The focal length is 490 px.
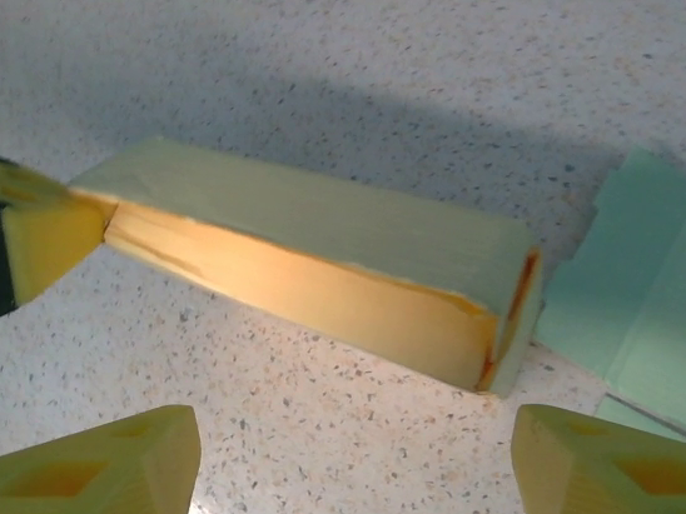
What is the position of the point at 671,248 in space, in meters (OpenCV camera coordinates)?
(0.142, -0.004, 0.208)

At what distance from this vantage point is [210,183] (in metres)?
0.159

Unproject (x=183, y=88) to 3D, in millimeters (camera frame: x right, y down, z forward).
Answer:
(-111, -117, 338)

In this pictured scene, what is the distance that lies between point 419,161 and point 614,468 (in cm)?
21.1

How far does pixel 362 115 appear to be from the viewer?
0.926 ft

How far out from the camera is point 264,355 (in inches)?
10.26

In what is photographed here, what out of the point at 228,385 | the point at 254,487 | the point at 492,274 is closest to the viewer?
the point at 492,274

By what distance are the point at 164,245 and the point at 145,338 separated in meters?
0.147

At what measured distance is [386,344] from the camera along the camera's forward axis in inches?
5.32

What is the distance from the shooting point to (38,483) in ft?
0.233

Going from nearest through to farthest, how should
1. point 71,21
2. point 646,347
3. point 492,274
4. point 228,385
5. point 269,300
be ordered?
point 492,274 → point 269,300 → point 646,347 → point 228,385 → point 71,21

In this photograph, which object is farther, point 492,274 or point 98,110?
point 98,110

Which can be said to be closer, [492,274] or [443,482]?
[492,274]

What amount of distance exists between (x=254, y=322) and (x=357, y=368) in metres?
0.064

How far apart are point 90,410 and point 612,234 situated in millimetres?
292

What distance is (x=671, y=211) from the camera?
0.209 m

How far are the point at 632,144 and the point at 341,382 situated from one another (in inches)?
7.09

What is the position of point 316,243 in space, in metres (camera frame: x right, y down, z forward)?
(-0.007, -0.004, 0.129)

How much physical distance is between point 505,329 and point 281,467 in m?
0.162

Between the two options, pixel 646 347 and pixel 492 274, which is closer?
pixel 492 274

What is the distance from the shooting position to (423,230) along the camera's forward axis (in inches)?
5.16

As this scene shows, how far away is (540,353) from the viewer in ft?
0.710

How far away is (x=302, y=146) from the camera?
29.0 centimetres
